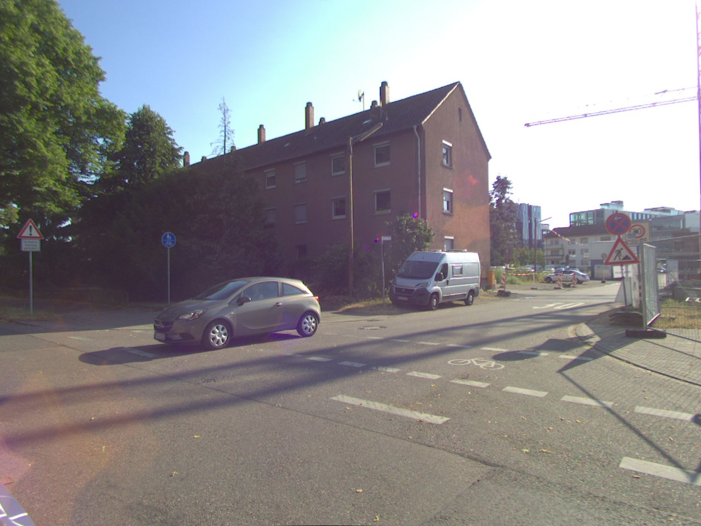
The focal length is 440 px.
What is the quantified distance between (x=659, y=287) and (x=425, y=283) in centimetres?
794

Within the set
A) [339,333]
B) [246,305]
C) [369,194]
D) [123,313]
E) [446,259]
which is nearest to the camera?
[246,305]

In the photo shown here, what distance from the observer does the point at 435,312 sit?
17.9 m

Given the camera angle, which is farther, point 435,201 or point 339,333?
point 435,201

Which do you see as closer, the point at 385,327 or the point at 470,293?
the point at 385,327

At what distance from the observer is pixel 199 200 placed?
1996 cm

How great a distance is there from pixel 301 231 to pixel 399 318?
50.9 ft

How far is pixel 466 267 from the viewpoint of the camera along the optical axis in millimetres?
20560

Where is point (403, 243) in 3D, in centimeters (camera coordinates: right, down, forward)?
(285, -105, 2386)

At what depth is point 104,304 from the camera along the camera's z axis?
64.5ft

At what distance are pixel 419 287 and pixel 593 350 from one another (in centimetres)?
1013

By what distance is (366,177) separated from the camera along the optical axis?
87.0ft

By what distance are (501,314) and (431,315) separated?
8.10 ft

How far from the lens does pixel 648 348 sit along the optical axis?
8.38 metres

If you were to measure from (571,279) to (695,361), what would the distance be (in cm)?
4570

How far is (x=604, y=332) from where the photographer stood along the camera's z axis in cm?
1056

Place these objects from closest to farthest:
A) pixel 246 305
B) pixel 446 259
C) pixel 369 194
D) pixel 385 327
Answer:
pixel 246 305 → pixel 385 327 → pixel 446 259 → pixel 369 194

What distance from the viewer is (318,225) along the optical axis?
28929 millimetres

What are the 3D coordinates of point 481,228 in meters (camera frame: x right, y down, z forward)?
(8.89, -2.26, 30.10)

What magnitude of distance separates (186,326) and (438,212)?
19015 millimetres

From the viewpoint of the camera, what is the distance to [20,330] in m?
11.9

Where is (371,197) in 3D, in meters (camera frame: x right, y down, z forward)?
(1.23, -3.85, 26.32)

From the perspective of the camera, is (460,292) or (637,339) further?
(460,292)
